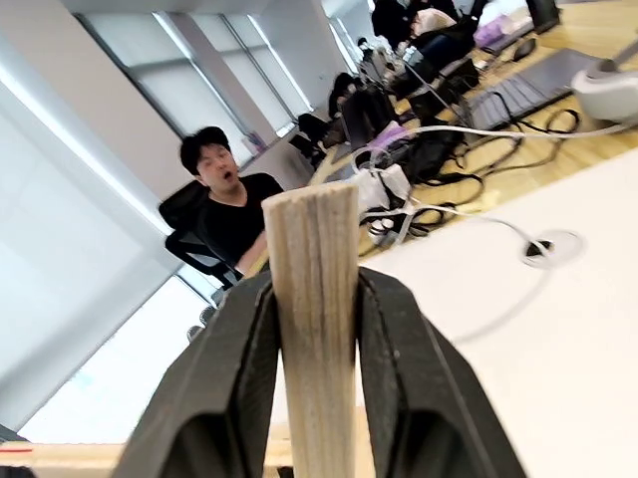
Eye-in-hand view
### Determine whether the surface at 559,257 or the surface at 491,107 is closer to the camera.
the surface at 559,257

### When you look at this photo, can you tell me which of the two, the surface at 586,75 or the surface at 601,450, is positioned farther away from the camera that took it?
the surface at 586,75

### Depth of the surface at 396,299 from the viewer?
8 centimetres

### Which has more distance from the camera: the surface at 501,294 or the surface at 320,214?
the surface at 501,294

